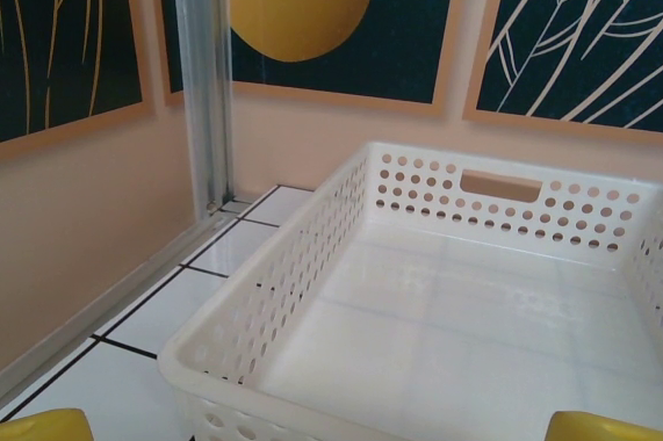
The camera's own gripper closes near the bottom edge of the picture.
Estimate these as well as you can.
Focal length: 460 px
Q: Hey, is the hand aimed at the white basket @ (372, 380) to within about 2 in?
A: no
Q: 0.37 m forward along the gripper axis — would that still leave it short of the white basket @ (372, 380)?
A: no
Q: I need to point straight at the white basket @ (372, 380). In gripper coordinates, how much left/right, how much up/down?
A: right by 1.4 in, down by 4.5 in
